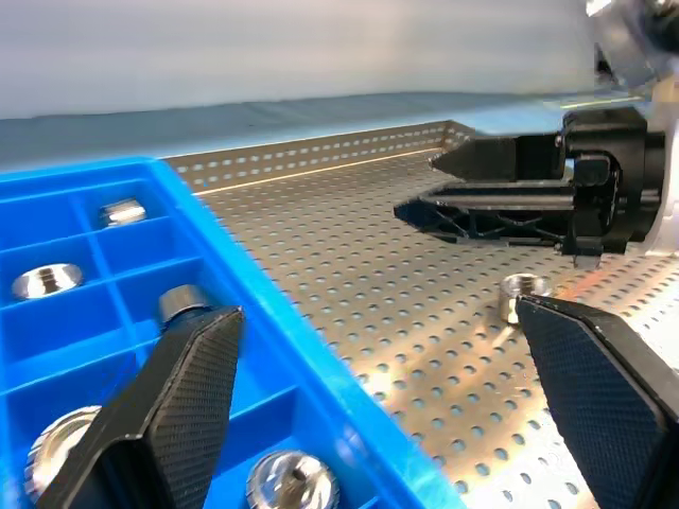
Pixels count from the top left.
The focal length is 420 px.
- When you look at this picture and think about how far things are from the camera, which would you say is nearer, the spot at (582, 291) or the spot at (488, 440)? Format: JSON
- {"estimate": "spot at (488, 440)"}
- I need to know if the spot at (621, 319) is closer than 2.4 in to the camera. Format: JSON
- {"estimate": false}
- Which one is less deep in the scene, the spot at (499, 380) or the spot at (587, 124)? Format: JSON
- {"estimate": "spot at (587, 124)"}
